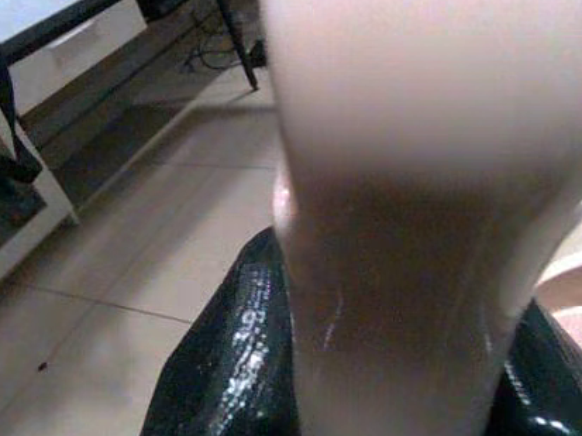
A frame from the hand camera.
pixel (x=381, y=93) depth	49mm
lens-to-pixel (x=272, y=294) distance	66mm
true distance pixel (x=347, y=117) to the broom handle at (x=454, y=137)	10mm
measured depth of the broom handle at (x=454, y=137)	49mm
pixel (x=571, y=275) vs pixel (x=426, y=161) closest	pixel (x=426, y=161)
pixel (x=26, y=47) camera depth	676mm
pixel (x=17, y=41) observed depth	666mm
